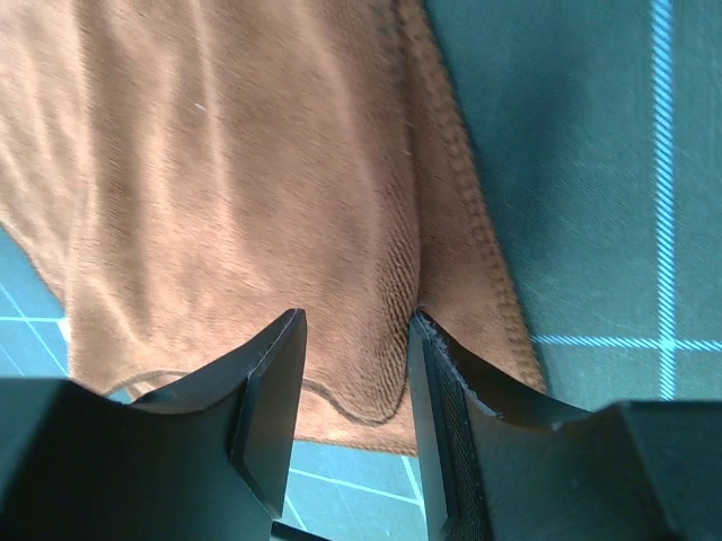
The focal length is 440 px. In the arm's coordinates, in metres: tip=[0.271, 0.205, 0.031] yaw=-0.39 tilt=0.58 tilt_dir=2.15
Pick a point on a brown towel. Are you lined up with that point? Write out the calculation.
Brown towel: at (219, 163)
Where the gripper would land: (370, 305)
Error right in the picture ≈ -0.057 m
Error up in the picture ≈ 0.045 m
Picture right, in the arm's axes = (cos(yaw), sin(yaw)) = (cos(-0.39), sin(-0.39)) = (0.925, -0.380)
Picture up, in the arm's axes = (-sin(yaw), cos(yaw)) = (0.380, 0.925)
Move = error right × picture right + error up × picture up = -0.057 × (0.925, -0.380) + 0.045 × (0.380, 0.925) = (-0.036, 0.063) m
New position = tip + move = (0.271, 0.205) + (-0.036, 0.063) = (0.235, 0.268) m
Length of the move = √((-0.036)² + 0.063²) = 0.073 m
Lined up (within 0.02 m)? 0.073 ≥ 0.02, so no
